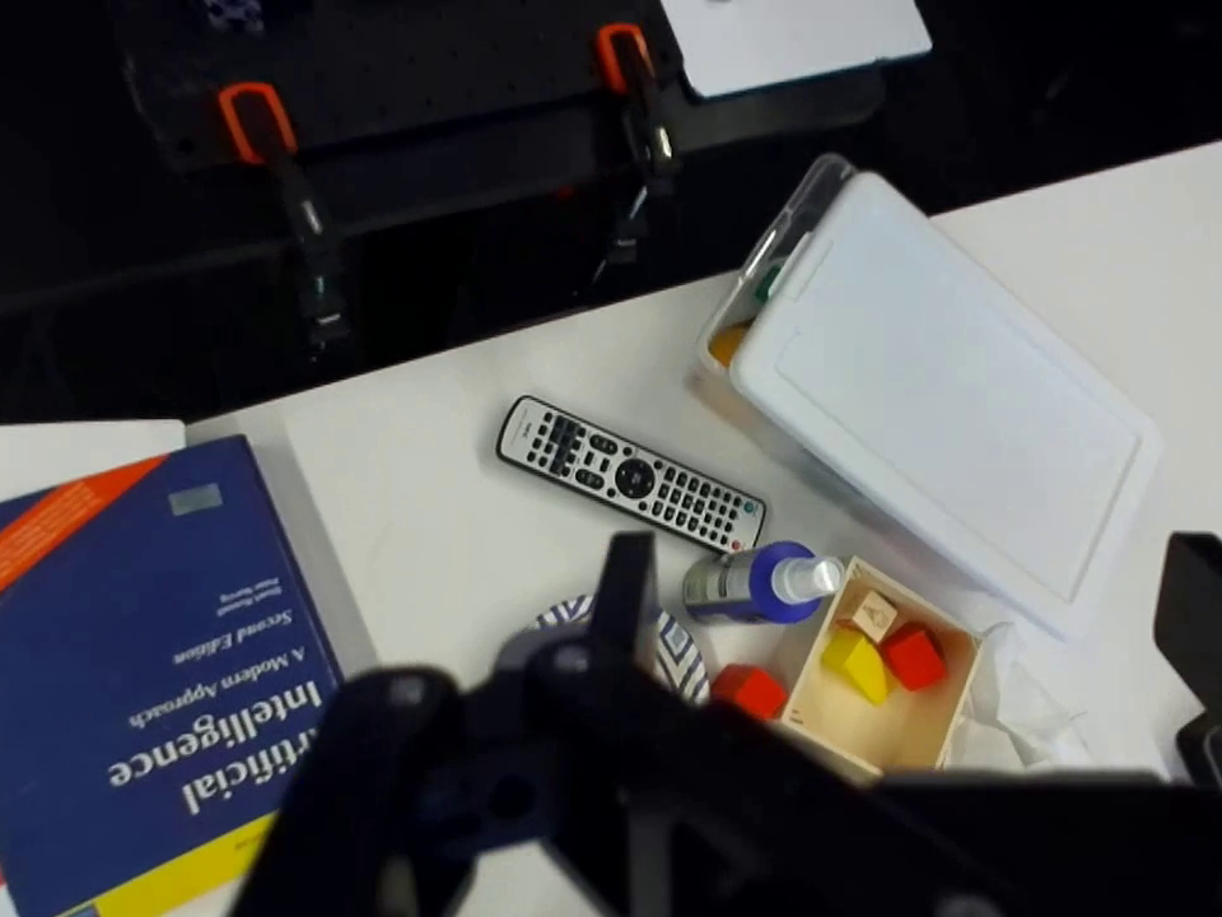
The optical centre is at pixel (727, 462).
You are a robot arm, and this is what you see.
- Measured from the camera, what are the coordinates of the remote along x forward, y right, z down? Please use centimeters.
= (67.5, -12.1, -0.9)
